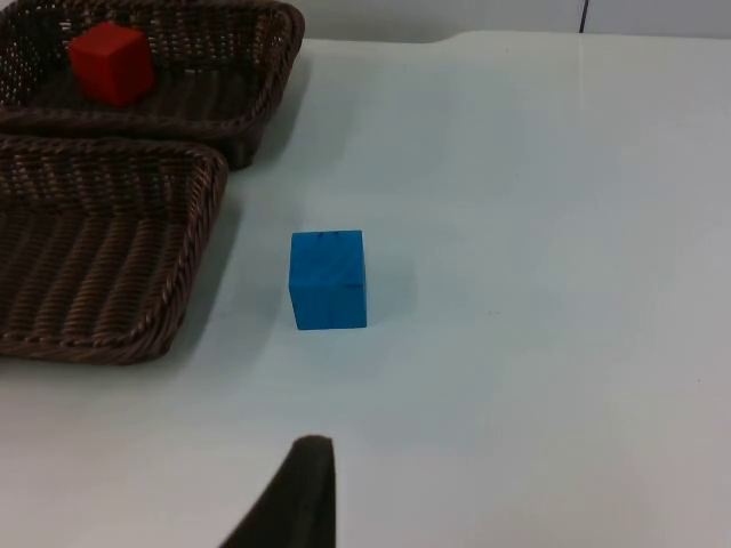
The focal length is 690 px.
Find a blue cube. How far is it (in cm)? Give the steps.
Position in the image: (326, 259)
Edges: (325, 231), (329, 328)
Span in the image = sqrt((329 - 325)**2 + (328 - 231)**2) = 97 px
Actual span ~ 6.7 cm
Distance = focal length * actual span / span in the image = 690 * 6.7 / 97 = 47.7 cm
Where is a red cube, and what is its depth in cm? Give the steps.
Position in the image: (110, 56)
Edges: (97, 25), (130, 101)
Span in the image = sqrt((130 - 97)**2 + (101 - 25)**2) = 83 px
Actual span ~ 7.1 cm
Distance = focal length * actual span / span in the image = 690 * 7.1 / 83 = 59.0 cm
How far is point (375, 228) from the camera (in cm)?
54.6
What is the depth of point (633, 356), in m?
0.46
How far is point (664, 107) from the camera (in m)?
0.62
